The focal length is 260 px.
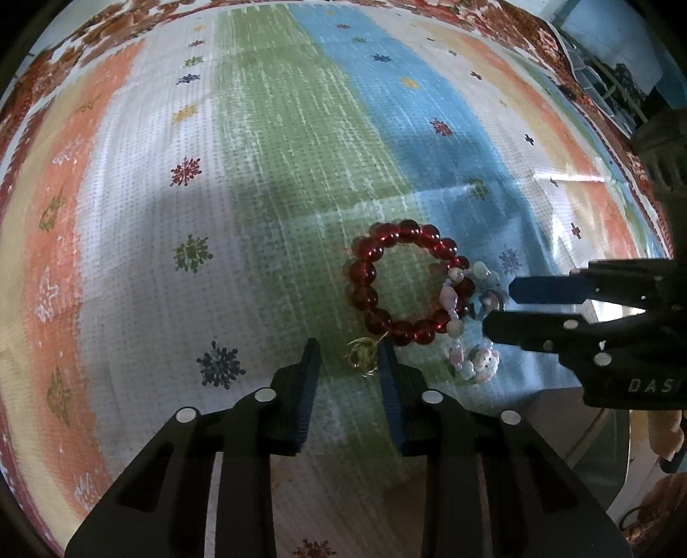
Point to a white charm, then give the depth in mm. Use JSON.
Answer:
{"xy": [487, 364], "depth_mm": 134}

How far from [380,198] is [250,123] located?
4.05 inches

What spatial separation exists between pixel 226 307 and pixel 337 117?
14.7cm

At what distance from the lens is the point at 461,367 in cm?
12.9

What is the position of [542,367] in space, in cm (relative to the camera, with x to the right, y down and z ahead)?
(14.1, 6.0, 14.5)

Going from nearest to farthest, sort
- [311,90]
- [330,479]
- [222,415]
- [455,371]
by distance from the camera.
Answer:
[222,415] → [330,479] → [455,371] → [311,90]

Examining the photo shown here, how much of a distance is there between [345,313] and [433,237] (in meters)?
0.069

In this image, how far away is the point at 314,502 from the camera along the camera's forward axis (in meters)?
0.099

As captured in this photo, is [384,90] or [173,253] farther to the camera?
[384,90]

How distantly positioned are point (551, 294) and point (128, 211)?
0.265 m

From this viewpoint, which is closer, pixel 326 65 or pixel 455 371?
pixel 455 371

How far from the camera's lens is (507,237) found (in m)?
0.165

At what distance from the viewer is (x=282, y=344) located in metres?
0.119

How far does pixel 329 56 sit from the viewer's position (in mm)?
186

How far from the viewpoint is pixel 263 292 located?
123 mm

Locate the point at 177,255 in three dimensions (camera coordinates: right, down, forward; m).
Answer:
(-0.089, -0.015, 0.117)

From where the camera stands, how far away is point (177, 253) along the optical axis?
117 millimetres

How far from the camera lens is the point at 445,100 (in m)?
0.195

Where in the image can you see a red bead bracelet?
(399, 283)

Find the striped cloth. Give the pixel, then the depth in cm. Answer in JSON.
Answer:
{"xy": [258, 172], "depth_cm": 13.8}
